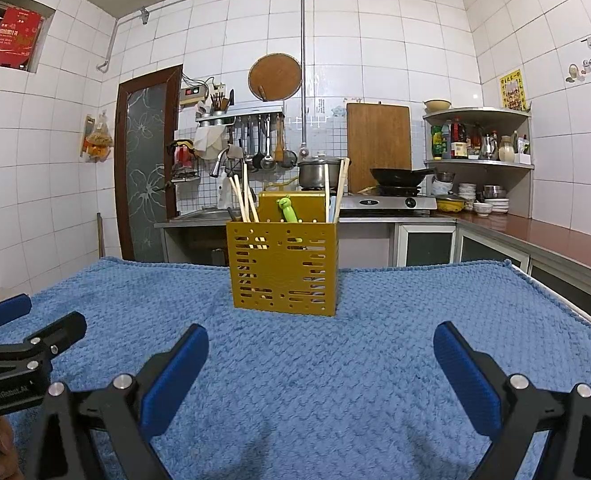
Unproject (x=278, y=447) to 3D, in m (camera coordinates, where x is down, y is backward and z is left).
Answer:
(0.155, -0.163, 0.017)

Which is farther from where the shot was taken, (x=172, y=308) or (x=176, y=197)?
(x=176, y=197)

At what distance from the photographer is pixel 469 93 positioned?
5.003 feet

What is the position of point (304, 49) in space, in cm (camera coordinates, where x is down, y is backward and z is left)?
(-131.2, -156.7, -3.0)

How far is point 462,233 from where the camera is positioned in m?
1.11

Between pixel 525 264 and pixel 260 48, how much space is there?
1.99 meters

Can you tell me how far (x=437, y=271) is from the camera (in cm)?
50.2

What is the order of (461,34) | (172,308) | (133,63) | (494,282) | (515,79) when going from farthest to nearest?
(133,63)
(461,34)
(515,79)
(494,282)
(172,308)

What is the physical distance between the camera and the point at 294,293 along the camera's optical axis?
375mm

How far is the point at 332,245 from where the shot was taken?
0.35m

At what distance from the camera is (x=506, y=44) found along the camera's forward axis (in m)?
1.04

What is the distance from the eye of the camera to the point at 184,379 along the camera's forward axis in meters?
0.08

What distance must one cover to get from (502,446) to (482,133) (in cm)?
195.9

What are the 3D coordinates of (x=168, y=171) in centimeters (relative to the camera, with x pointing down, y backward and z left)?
(-50.6, -184.5, 95.2)

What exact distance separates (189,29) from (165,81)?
19.03 inches

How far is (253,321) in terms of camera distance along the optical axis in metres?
0.36

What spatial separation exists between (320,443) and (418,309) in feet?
0.87

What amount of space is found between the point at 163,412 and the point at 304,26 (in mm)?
2149

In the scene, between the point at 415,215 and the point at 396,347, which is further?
the point at 415,215

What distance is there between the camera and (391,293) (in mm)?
429

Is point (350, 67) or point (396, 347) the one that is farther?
point (350, 67)

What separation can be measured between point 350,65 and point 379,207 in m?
1.09

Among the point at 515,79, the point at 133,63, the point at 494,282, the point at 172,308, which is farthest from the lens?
the point at 133,63
